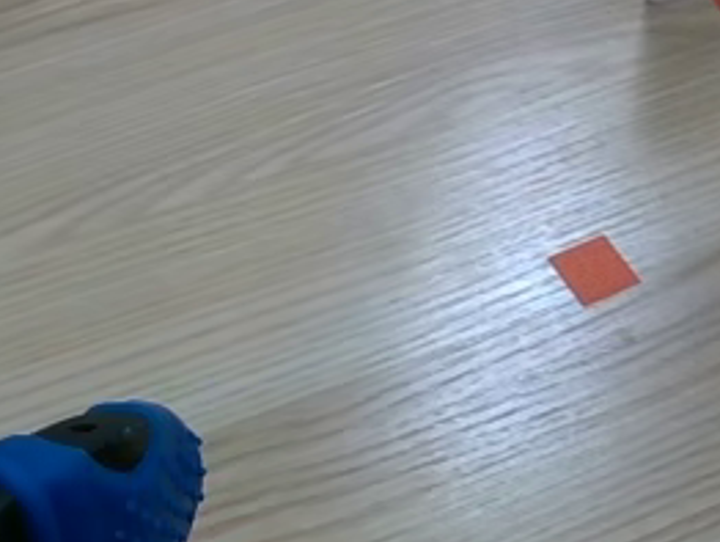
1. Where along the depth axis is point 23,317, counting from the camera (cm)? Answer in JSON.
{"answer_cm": 31.5}
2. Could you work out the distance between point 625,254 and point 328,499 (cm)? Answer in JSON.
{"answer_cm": 11.6}
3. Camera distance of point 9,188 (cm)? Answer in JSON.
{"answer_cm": 34.2}
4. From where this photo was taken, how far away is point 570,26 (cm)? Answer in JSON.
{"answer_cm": 37.3}
